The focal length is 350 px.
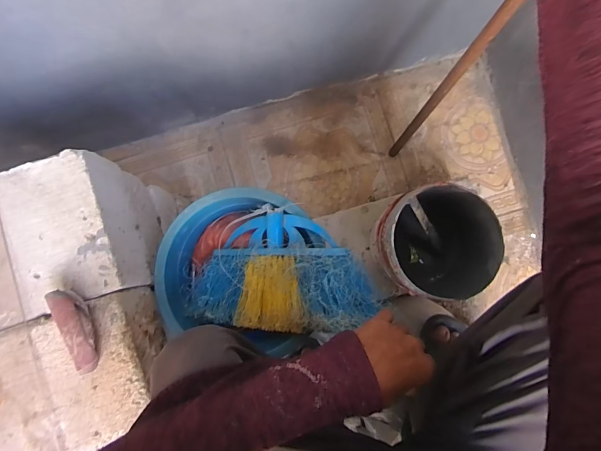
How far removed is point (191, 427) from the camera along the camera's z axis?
11.52 inches

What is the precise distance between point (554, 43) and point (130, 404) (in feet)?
1.95

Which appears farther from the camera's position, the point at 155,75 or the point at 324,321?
the point at 155,75

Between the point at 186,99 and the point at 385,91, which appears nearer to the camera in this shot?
the point at 186,99

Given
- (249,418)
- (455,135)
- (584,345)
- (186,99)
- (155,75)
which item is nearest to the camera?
(584,345)

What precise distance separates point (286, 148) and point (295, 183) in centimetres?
9.2

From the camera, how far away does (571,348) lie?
0.812 feet

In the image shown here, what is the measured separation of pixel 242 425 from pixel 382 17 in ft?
2.23

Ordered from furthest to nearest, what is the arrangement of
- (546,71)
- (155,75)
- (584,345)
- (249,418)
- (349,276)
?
(155,75) > (349,276) > (546,71) > (249,418) > (584,345)

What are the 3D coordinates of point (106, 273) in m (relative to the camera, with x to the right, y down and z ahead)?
(-0.249, 0.062, 0.454)

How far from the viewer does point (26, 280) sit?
0.45m

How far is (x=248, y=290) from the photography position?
520 mm

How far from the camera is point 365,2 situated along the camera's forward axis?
23.45 inches

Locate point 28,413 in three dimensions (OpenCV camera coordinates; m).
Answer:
(-0.335, 0.231, 0.433)

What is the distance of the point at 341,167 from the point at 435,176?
22.5cm

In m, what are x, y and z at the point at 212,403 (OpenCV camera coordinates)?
(-0.076, 0.153, 0.304)

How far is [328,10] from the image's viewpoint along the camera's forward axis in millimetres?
591

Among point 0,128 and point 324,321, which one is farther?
point 0,128

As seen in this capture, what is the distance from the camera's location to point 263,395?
0.30 metres

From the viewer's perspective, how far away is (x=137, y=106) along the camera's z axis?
73.6 centimetres

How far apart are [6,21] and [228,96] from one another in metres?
0.41

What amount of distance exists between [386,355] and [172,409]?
0.659 feet

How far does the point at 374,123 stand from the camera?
0.87 meters
